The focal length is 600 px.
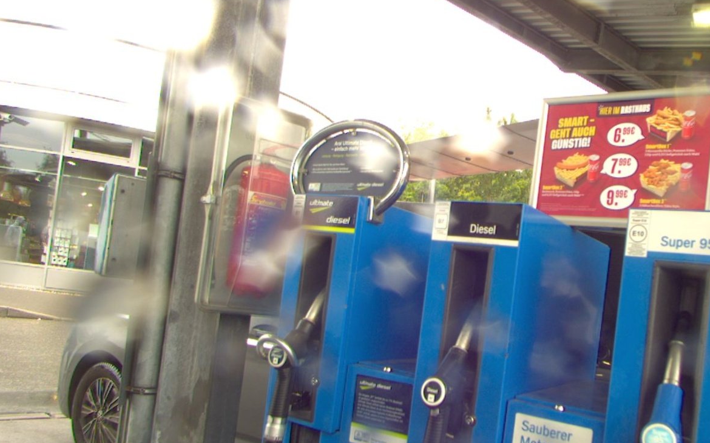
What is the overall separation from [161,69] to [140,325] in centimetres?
214

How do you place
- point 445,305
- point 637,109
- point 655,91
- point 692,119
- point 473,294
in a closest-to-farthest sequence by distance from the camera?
point 692,119
point 655,91
point 637,109
point 445,305
point 473,294

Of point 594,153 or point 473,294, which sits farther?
point 473,294

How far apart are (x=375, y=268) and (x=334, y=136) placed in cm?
39

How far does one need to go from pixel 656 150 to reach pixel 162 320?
3.25 m

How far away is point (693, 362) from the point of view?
6.64 ft

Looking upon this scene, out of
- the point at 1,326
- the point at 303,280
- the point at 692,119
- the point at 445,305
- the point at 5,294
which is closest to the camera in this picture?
the point at 692,119

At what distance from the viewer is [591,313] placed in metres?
1.49

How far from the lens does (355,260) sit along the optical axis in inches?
58.7

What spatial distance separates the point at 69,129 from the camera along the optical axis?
14.3 meters

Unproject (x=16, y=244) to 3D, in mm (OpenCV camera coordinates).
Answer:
(-8839, 658, 17225)

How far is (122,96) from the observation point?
1413 centimetres

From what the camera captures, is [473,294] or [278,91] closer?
[473,294]

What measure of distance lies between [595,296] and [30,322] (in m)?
10.6

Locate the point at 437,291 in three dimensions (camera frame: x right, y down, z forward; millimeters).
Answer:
(224, 183, 1606)

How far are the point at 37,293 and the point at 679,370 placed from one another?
1348 cm

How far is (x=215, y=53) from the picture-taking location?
213cm

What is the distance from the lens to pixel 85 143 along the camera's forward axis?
16974 millimetres

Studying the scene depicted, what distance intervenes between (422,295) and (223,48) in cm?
109

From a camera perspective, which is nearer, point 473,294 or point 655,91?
point 655,91

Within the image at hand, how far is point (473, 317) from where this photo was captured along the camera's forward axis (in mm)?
1806

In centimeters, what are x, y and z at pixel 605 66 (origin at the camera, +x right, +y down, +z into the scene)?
(60, -36, 141)

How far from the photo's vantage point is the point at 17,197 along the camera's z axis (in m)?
18.7
